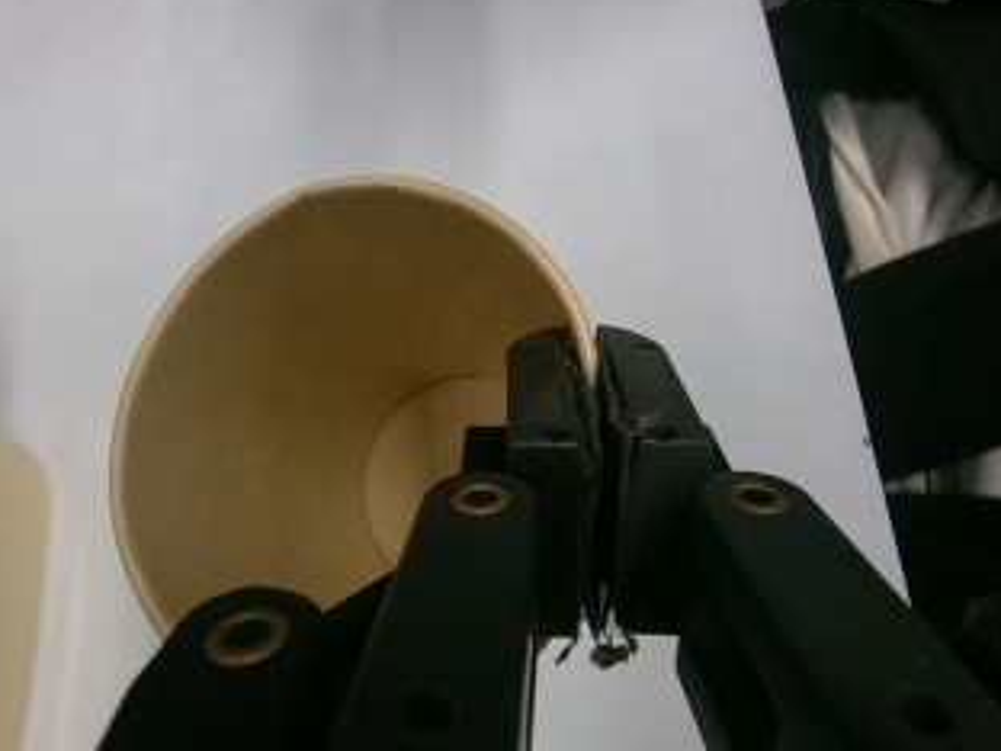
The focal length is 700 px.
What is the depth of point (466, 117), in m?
0.264
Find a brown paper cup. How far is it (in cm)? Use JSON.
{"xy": [316, 373], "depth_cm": 17.7}
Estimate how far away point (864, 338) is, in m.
0.243
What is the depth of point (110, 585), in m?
0.217
